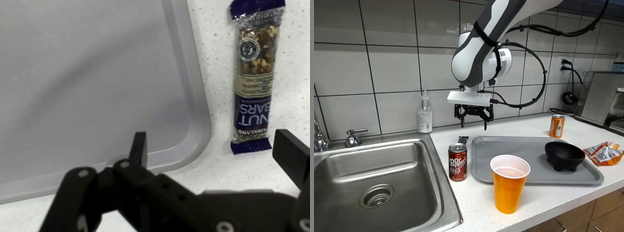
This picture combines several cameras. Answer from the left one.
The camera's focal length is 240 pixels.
Depth-wise, which is further back, the wrapped nut bar located at (253, 84) or the surface at (306, 155)? the wrapped nut bar located at (253, 84)
How far into the scene is the surface at (298, 19), counting from the camera? 20.2 centimeters
Does the surface at (256, 139) or the surface at (133, 37) sit farther from the camera? the surface at (256, 139)
Estimate the camera's range to the surface at (4, 46). 22.1 centimeters
The surface at (212, 45) and the surface at (28, 158): which is further from the camera? the surface at (28, 158)
